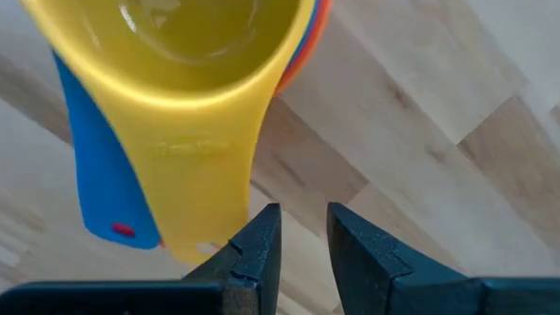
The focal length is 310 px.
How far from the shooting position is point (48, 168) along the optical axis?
0.518ft

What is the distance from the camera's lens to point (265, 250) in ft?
0.226

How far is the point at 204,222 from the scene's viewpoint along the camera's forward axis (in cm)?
10.7

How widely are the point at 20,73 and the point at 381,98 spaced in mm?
172

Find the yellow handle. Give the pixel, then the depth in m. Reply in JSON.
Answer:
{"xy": [201, 205], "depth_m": 0.102}

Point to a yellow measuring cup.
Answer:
(173, 38)

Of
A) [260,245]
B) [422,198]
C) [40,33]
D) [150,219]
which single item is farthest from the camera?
[422,198]

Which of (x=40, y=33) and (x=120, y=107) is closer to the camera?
(x=120, y=107)

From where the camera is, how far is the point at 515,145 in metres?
0.164

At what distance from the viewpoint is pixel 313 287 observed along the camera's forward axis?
191 millimetres

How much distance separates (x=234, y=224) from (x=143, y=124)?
0.150 feet

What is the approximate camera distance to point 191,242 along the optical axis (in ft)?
0.369

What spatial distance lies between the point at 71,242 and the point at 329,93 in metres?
0.165

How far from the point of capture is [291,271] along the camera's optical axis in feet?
0.610

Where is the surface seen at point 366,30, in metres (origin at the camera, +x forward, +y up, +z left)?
(0.143, 0.058, -0.040)

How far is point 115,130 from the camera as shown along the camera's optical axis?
0.283 feet

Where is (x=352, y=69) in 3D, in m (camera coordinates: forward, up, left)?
(0.148, 0.042, -0.034)

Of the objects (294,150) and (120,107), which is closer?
(120,107)

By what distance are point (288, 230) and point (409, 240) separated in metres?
0.072
